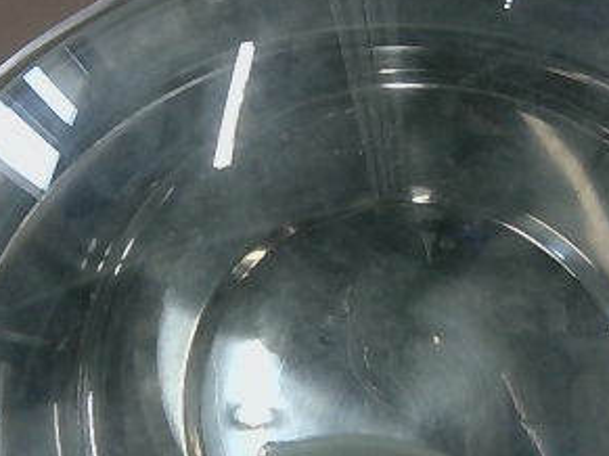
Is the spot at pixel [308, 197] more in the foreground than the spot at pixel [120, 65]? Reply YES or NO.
NO
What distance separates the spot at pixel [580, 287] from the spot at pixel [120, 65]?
~14.4 centimetres
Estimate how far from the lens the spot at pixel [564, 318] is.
~27.5 centimetres
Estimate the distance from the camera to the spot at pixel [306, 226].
~28.1 centimetres
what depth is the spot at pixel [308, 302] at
~28.8 centimetres
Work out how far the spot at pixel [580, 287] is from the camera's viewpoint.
~27.3 centimetres
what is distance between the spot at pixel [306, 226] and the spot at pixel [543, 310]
~7.2 centimetres
